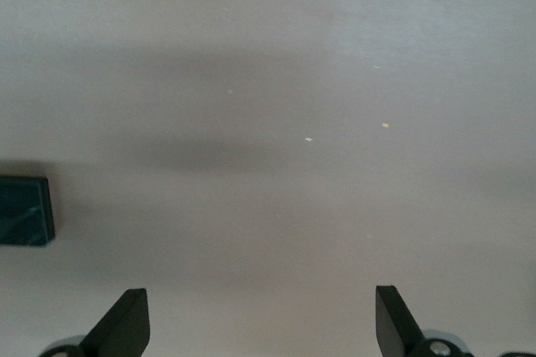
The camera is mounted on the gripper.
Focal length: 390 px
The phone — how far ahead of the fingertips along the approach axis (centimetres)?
About 27.5 centimeters
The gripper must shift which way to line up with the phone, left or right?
Left
